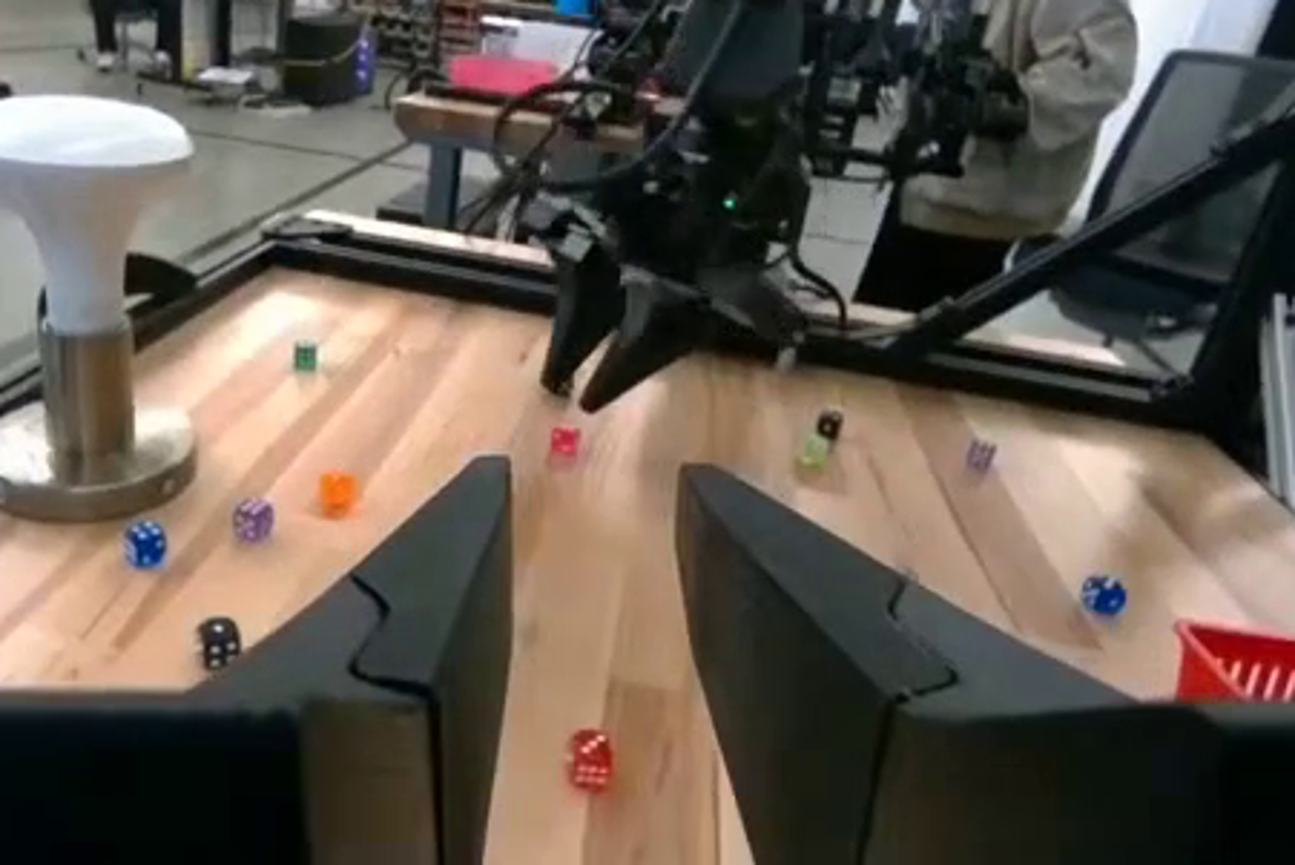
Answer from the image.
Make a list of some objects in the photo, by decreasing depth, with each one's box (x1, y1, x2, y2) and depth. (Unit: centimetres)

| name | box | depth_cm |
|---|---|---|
| blue die | [1080, 575, 1128, 618] | 43.3 |
| orange die | [319, 471, 356, 514] | 43.1 |
| purple die | [233, 497, 276, 543] | 40.1 |
| blue die | [123, 520, 167, 569] | 37.7 |
| black die | [198, 618, 241, 670] | 33.9 |
| red die | [569, 727, 612, 793] | 31.3 |

